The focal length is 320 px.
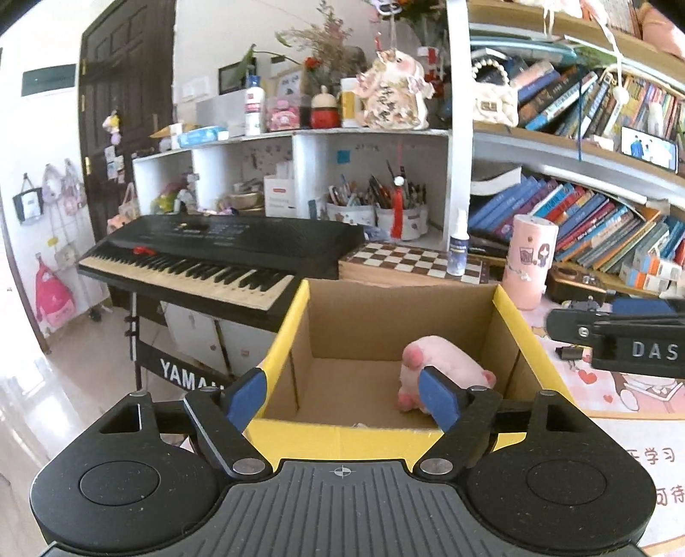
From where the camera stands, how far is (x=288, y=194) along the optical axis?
850 mm

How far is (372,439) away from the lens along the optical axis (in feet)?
0.601

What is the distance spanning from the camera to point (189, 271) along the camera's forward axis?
664 mm

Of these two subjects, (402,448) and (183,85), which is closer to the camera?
(402,448)

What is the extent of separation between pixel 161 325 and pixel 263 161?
121.3cm

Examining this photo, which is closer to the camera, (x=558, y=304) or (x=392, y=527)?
(x=392, y=527)

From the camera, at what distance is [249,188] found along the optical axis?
99.5 centimetres

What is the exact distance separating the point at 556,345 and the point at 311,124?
0.743 m

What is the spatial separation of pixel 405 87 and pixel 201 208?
0.732 meters

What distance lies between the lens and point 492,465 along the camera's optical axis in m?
0.056

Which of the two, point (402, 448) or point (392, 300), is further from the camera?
point (392, 300)

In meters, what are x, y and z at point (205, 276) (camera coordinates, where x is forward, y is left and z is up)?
(0.642, 0.300, 0.041)

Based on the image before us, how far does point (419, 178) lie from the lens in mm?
868

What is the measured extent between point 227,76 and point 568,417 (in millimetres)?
1323

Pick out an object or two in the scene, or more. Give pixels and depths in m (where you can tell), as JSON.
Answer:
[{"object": "pig", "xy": [445, 369]}, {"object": "open cardboard box", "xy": [385, 326], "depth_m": 0.386}]

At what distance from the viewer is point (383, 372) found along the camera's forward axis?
1.290ft

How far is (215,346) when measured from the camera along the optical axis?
3.944 feet

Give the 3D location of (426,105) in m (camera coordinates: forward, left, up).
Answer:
(0.588, -0.176, 0.411)
